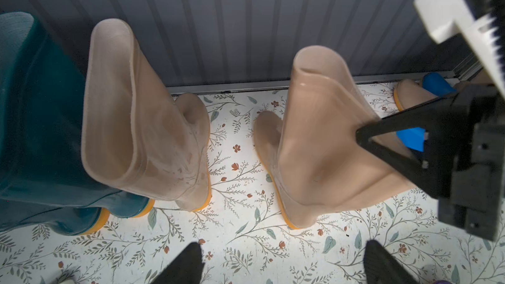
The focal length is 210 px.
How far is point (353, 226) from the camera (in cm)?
41.6
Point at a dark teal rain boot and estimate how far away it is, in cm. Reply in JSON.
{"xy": [33, 80], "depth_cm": 18.8}
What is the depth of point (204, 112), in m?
0.444
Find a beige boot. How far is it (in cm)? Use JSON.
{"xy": [328, 177], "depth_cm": 26.5}
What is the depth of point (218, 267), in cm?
35.4
